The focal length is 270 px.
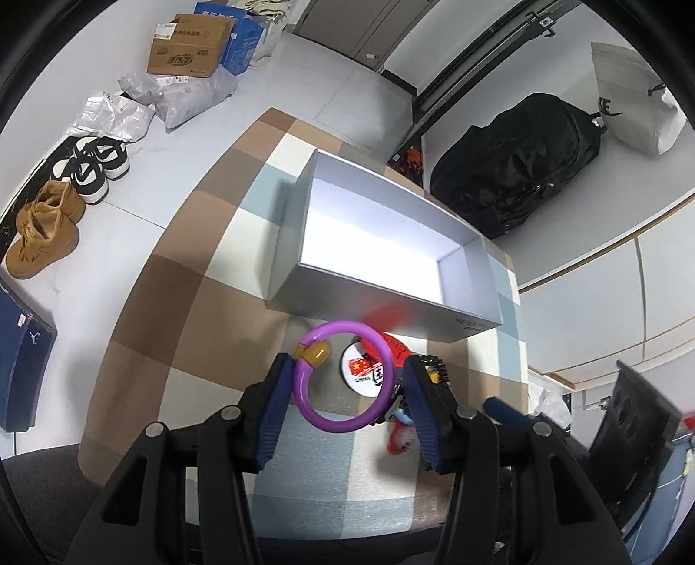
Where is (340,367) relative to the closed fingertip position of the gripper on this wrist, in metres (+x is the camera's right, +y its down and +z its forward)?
(-0.004, 0.015, 0.052)

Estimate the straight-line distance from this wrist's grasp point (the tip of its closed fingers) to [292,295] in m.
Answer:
0.052

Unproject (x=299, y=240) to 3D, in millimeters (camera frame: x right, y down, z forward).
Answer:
(-23, -28, 130)

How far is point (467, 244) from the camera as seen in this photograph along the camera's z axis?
0.252 meters

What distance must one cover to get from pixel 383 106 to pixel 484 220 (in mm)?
1363

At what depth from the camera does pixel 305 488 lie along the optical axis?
13.6 centimetres

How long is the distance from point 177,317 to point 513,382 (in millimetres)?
364

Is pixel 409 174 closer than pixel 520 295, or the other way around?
pixel 520 295

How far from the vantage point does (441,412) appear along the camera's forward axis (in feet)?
0.255

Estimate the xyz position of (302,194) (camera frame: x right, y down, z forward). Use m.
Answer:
(-0.027, -0.063, 0.155)

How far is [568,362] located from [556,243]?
74.4 centimetres

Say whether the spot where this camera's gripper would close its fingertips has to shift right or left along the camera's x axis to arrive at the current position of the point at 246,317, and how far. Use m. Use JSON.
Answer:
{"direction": "left", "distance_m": 0.063}

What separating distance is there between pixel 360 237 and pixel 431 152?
1118 mm

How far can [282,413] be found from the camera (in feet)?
0.303

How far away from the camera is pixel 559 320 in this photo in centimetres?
55.4

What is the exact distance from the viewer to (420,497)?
16.9 cm

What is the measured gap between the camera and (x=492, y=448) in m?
0.057

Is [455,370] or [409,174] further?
[409,174]

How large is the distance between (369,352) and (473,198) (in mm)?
475

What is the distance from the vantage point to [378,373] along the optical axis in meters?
0.187

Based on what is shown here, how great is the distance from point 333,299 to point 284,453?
100mm

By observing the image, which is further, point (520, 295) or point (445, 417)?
point (520, 295)

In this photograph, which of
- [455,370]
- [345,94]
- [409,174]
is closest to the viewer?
[455,370]

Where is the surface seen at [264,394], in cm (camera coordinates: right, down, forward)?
(-2.9, 3.4, 8.6)

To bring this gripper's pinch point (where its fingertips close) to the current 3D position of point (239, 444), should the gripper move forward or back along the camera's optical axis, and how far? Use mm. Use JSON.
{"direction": "back", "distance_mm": 65}

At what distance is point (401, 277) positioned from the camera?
244mm

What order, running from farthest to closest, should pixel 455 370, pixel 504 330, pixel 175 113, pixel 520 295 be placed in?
pixel 175 113 > pixel 520 295 > pixel 504 330 > pixel 455 370
